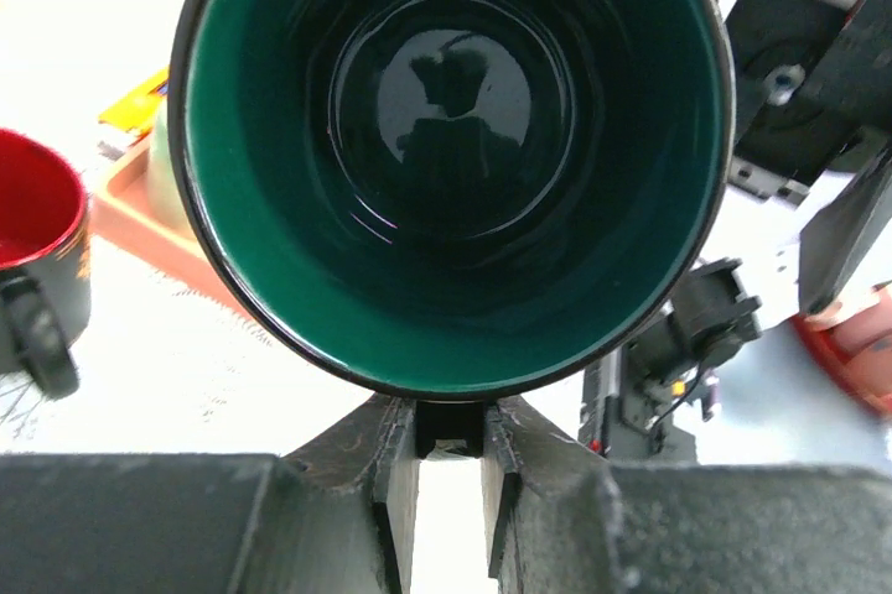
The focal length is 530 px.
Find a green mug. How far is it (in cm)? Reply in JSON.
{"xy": [452, 155], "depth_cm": 14.9}
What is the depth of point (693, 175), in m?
0.100
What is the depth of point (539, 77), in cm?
14.0
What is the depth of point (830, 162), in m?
0.240
